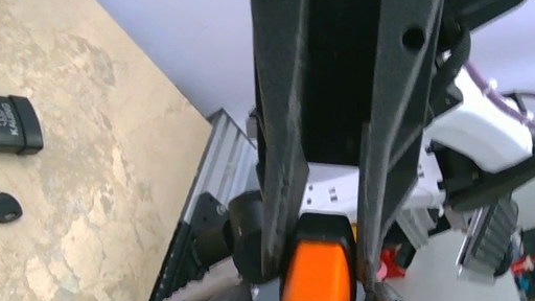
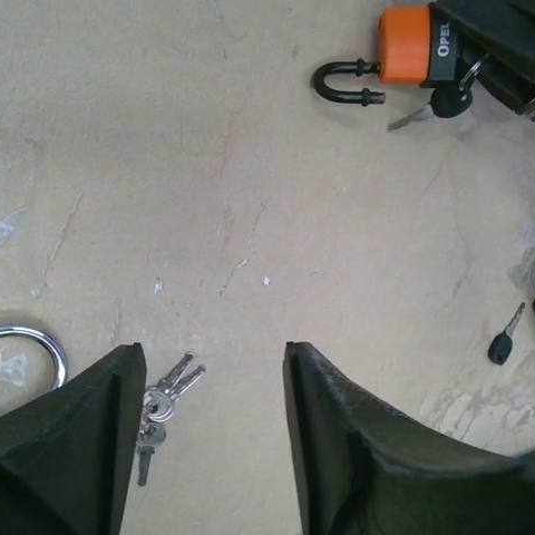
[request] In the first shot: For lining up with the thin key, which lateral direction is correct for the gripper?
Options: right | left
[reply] left
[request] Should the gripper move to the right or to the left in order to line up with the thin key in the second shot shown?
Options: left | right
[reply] right
